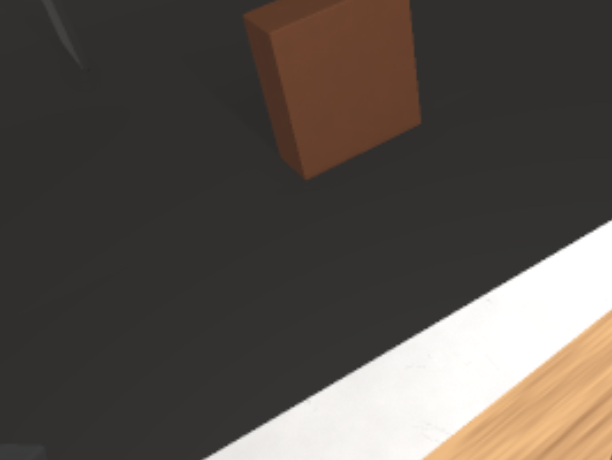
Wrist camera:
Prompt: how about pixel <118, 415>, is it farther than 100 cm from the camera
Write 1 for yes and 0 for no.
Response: 1

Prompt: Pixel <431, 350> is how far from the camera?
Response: 43 cm

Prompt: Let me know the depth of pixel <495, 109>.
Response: 224 cm

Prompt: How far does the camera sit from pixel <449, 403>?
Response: 40 cm

